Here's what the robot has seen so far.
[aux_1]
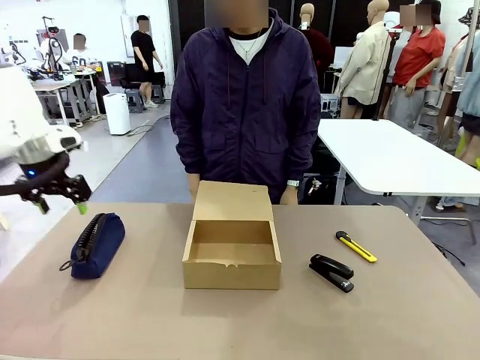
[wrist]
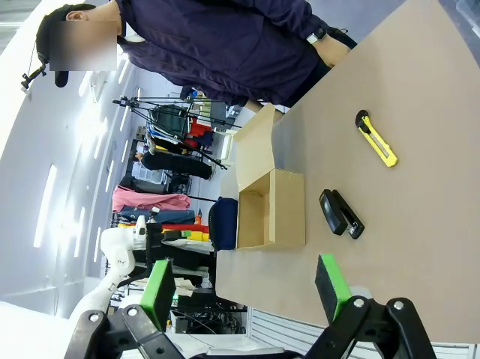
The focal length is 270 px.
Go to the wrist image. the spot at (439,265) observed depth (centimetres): 31
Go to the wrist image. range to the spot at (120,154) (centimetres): 544
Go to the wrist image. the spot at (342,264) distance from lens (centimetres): 51
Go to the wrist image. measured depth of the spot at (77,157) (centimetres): 429
